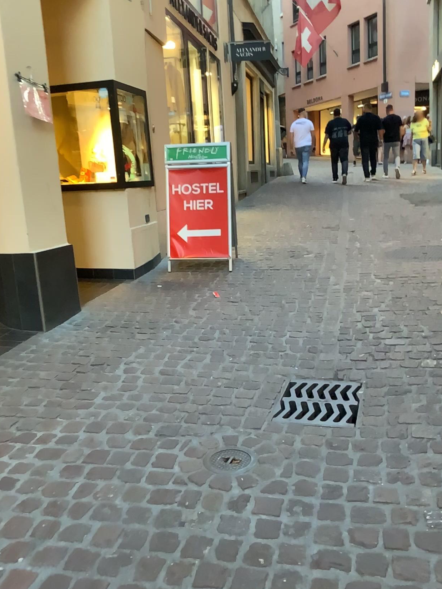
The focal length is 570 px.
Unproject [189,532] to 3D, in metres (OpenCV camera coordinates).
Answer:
(-0.10, 0.74, 1.80)

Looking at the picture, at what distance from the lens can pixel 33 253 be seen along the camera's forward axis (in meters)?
3.76

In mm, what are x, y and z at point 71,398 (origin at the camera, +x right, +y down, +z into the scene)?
(-733, 508, 2806)

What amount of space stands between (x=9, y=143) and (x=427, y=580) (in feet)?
11.0

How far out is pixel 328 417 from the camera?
2.57 m

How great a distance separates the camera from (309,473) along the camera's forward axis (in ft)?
6.80

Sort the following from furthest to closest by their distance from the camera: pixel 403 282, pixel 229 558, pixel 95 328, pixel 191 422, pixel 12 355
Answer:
pixel 403 282
pixel 95 328
pixel 12 355
pixel 191 422
pixel 229 558

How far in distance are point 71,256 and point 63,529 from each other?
8.95ft

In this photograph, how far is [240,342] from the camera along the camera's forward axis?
11.4 feet

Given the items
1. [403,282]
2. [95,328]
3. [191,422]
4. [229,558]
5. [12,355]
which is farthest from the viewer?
[403,282]

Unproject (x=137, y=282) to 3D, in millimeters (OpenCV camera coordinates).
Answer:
(-720, -99, 4966)

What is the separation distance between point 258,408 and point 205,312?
149cm

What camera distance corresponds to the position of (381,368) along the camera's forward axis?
2.97m

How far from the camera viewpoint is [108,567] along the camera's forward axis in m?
1.66

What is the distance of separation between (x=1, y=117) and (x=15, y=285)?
1.09 meters

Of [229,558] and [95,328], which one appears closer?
[229,558]

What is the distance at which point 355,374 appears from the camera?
2950 mm

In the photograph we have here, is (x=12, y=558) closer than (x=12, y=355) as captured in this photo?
Yes

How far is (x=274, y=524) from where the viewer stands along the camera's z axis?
181 cm

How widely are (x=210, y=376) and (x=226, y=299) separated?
1412mm

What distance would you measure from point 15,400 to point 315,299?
2.25 m

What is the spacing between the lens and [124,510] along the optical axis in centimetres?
191
